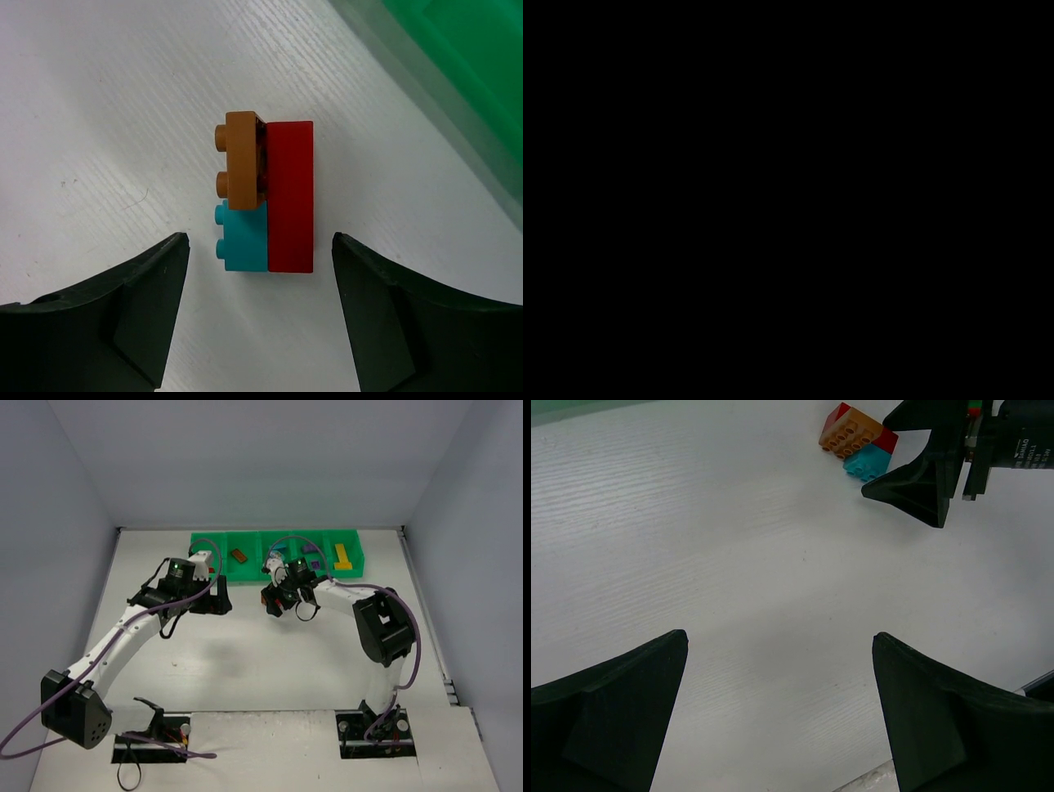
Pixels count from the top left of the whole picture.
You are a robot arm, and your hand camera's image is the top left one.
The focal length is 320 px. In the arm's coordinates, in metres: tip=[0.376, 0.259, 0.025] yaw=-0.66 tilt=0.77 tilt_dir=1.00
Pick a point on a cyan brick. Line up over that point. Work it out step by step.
Cyan brick: at (243, 240)
Going straight down, the gripper lands at: (258, 239)
Gap right in the picture ~ -0.005 m
Gap up in the picture ~ 0.002 m
Picture right, in the arm's axes = (cos(yaw), sin(yaw)) = (cos(-0.66), sin(-0.66)) = (0.790, -0.613)
Picture up, in the arm's axes = (-sin(yaw), cos(yaw)) = (0.613, 0.790)
Move = gap right * picture right + gap up * picture up = -0.005 * (0.790, -0.613) + 0.002 * (0.613, 0.790) = (-0.003, 0.005) m
New position = tip + move = (0.376, 0.259) + (-0.003, 0.005) = (0.373, 0.264) m
Length of the move = sqrt((-0.003)**2 + 0.005**2) = 0.006 m
Lined up before moving (within 0.02 m)? 0.006 < 0.02, so yes
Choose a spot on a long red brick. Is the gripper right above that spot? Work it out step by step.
Long red brick: at (292, 197)
Going straight down, the gripper lands at: (258, 239)
Gap right in the picture ~ 0.015 m
Gap up in the picture ~ 0.021 m
Picture right, in the arm's axes = (cos(yaw), sin(yaw)) = (cos(-0.66), sin(-0.66)) = (0.790, -0.613)
Picture up, in the arm's axes = (-sin(yaw), cos(yaw)) = (0.613, 0.790)
Move = gap right * picture right + gap up * picture up = 0.015 * (0.790, -0.613) + 0.021 * (0.613, 0.790) = (0.025, 0.007) m
New position = tip + move = (0.376, 0.259) + (0.025, 0.007) = (0.401, 0.266) m
Length of the move = sqrt(0.025**2 + 0.007**2) = 0.026 m
Lined up (within 0.02 m)? 0.026 >= 0.02, so no
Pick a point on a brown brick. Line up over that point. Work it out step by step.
Brown brick: at (243, 167)
Going straight down, the gripper lands at: (258, 239)
Gap right in the picture ~ -0.001 m
Gap up in the picture ~ 0.034 m
Picture right, in the arm's axes = (cos(yaw), sin(yaw)) = (cos(-0.66), sin(-0.66)) = (0.790, -0.613)
Picture up, in the arm's axes = (-sin(yaw), cos(yaw)) = (0.613, 0.790)
Move = gap right * picture right + gap up * picture up = -0.001 * (0.790, -0.613) + 0.034 * (0.613, 0.790) = (0.020, 0.027) m
New position = tip + move = (0.376, 0.259) + (0.020, 0.027) = (0.396, 0.286) m
Length of the move = sqrt(0.020**2 + 0.027**2) = 0.034 m
Lined up before moving (within 0.02 m)? 0.034 >= 0.02, so no
